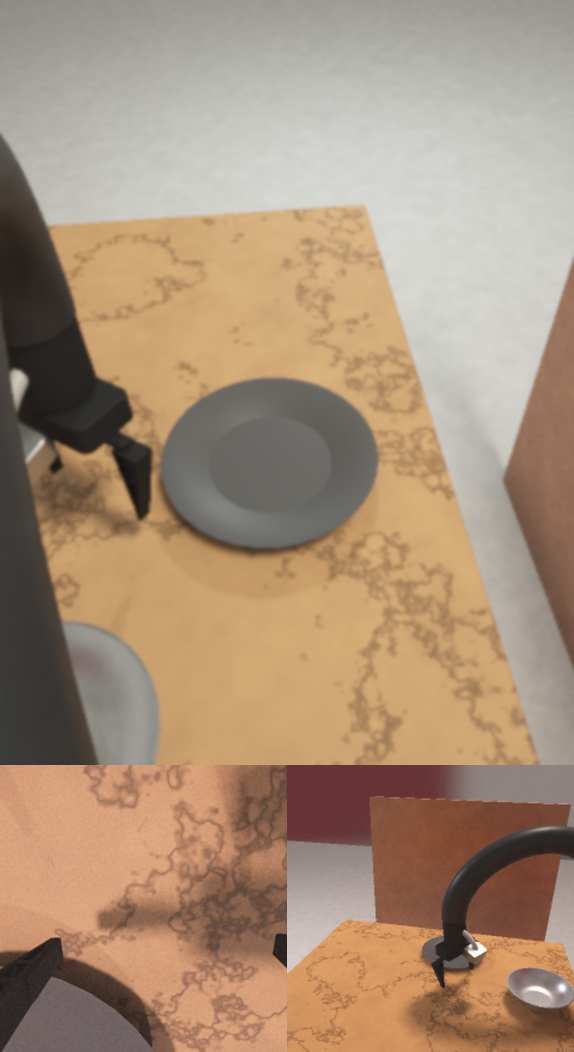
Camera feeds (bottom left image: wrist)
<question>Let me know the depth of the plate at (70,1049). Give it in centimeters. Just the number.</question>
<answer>16.2</answer>
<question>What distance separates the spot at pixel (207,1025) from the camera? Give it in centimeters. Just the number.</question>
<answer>14.6</answer>
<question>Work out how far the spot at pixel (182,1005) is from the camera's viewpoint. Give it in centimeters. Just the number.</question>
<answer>14.4</answer>
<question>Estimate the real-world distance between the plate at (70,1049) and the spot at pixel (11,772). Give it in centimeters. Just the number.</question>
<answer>18.1</answer>
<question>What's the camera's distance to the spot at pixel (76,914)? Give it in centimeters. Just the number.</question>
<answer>13.3</answer>
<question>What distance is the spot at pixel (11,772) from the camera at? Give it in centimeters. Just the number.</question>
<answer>11.3</answer>
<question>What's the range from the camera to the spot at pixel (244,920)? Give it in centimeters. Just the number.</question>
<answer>12.0</answer>
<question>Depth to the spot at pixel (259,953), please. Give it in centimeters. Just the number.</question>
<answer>12.5</answer>
